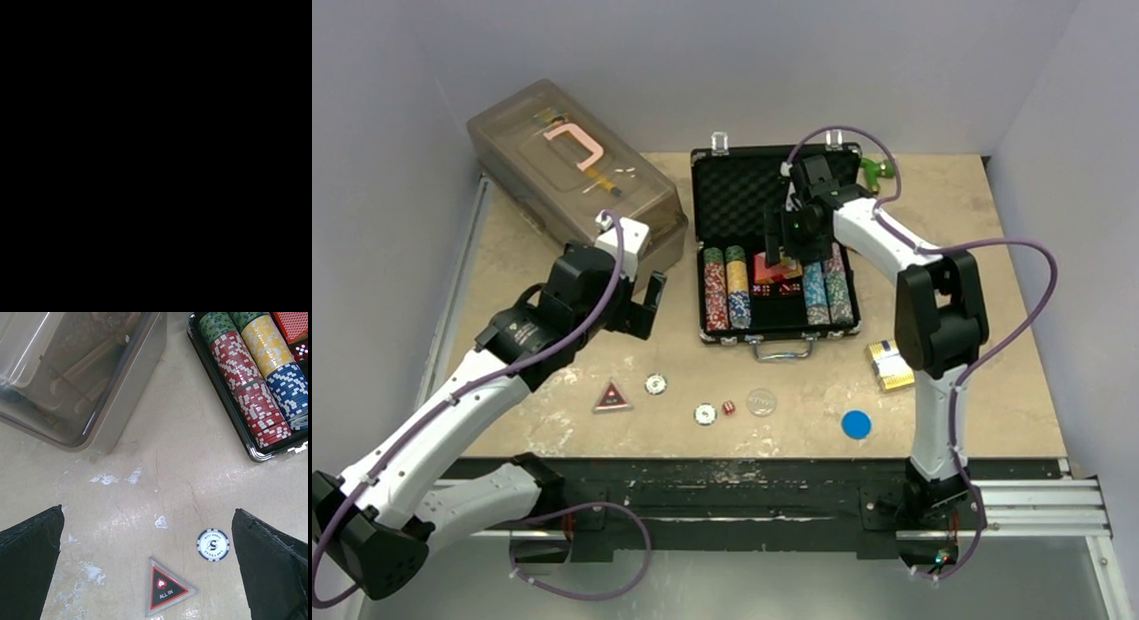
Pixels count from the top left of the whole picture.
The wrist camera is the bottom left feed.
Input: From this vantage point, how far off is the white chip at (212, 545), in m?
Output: The white chip at (212, 545) sits about 0.342 m away.
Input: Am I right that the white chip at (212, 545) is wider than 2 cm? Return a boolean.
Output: true
